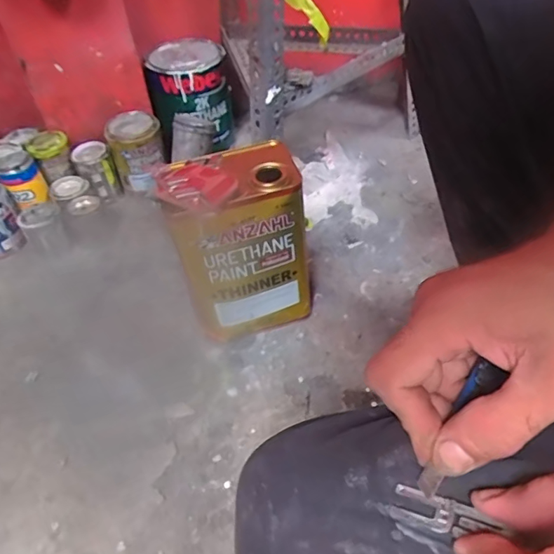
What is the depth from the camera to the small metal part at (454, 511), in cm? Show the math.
Opposite edges: (395, 493), (505, 526)
True size parallel to the image plane ≈ 5.2 cm
Size in pixels = √((505 − 395)² + (526 − 493)²) = 115 px
Focal length ≈ 480 px
Distance from the camera = focal length × true size ÷ size in pixels = 480 × 5.2 ÷ 115 = 21.7 cm
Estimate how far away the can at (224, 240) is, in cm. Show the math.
Opposite edges: (217, 153), (265, 329)
True size parallel to the image plane ≈ 25.3 cm
Size in pixels = √((265 − 217)² + (329 − 153)²) = 182 px
Distance from the camera = focal length × true size ÷ size in pixels = 480 × 25.3 ÷ 182 = 66.7 cm
